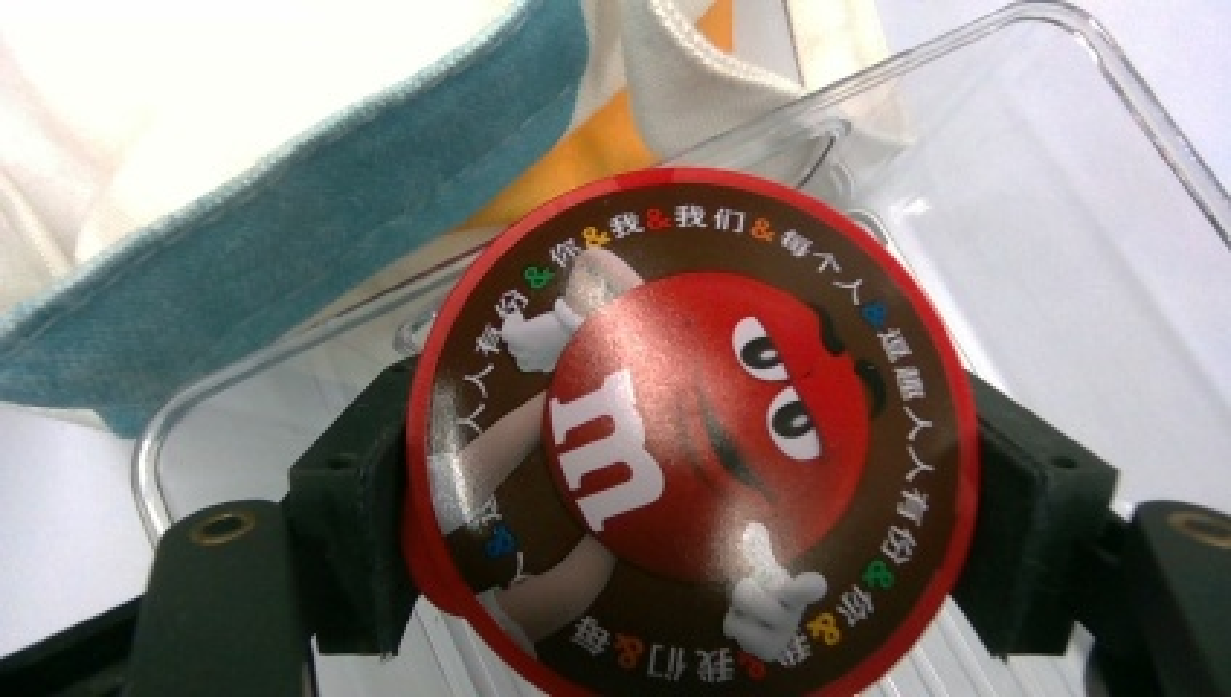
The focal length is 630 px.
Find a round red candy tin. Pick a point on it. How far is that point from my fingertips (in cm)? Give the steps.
Where the fingertips would meet: at (664, 384), depth ≈ 11.2 cm
Round red candy tin: at (695, 460), depth ≈ 6.9 cm
Ahead = object depth - fingertip depth = 6.9 - 11.2 = -4.3 cm
Right of the fingertips ≈ 0.0 cm
Down from the fingertips ≈ 0.6 cm
Total distance = √(ahead² + right² + down²) = √((-4.3)² + 0.0² + 0.6²) = 4.3 cm
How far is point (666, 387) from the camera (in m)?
0.070
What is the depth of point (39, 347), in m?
0.069
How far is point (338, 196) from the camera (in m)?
0.081
